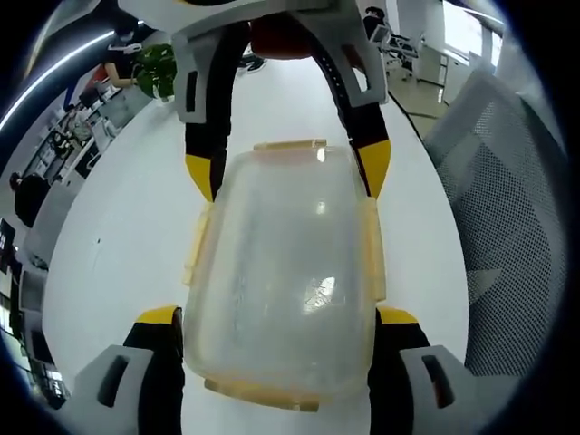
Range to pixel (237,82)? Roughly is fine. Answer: 51 cm
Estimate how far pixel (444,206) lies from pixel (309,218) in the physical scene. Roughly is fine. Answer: 17 cm
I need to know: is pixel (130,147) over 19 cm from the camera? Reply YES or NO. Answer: YES
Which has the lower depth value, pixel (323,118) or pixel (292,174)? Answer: pixel (292,174)
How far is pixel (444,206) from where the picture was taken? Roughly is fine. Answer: 17 cm
